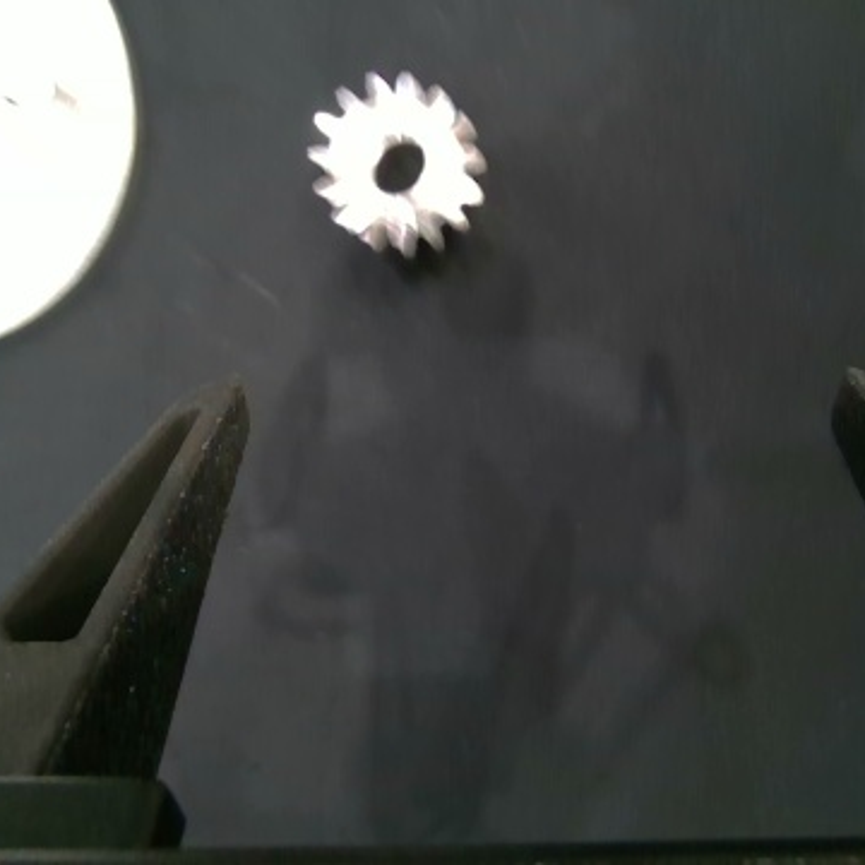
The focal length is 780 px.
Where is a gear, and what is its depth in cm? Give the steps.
Position in the image: (404, 118)
Opposite edges: (335, 219), (457, 111)
Size in pixels = √((457 - 335)² + (219 - 111)²) = 163 px
Actual size ≈ 4.1 cm
Depth = focal length · actual size / size in pixels = 780 · 4.1 / 163 = 19.6 cm
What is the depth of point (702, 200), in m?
0.22
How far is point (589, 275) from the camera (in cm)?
22.7
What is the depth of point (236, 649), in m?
0.25
